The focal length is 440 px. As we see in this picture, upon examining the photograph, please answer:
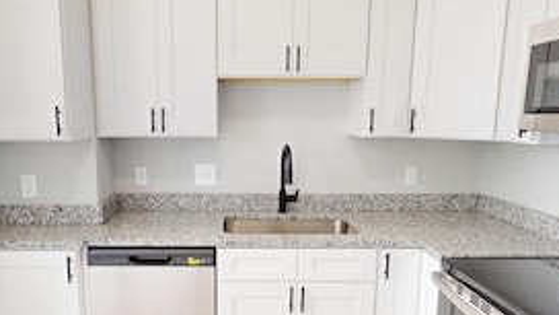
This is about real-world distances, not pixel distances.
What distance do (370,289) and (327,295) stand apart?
21 centimetres

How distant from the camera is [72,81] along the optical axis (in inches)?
81.1

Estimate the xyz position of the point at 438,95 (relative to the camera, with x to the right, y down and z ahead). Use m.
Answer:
(0.78, -0.30, 2.38)

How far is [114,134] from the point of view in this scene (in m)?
2.32

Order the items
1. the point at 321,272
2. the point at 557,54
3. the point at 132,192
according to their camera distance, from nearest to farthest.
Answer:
the point at 557,54 < the point at 321,272 < the point at 132,192

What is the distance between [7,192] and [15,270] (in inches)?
20.3

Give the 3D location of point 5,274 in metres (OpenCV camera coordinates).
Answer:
(-1.34, 0.57, 1.95)

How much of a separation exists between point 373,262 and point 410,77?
0.99 metres

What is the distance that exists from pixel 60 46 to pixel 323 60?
4.32 ft

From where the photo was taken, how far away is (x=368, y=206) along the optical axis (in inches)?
110

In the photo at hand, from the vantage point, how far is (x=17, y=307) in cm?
198

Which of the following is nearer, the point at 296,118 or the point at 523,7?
the point at 523,7

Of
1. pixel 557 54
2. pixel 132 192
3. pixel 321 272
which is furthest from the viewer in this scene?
pixel 132 192

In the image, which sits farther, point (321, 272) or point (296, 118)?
point (296, 118)

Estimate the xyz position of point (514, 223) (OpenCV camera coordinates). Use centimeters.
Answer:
(123, 37, 252)

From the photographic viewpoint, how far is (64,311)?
2.02 meters

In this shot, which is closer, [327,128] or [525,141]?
[525,141]

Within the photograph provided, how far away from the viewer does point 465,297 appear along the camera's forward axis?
1696mm

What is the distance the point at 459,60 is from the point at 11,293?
2466 millimetres

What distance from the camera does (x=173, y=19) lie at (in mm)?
2283

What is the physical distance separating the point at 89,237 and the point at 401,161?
1.86m

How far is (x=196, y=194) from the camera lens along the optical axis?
8.68ft

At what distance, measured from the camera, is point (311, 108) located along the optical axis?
271 centimetres
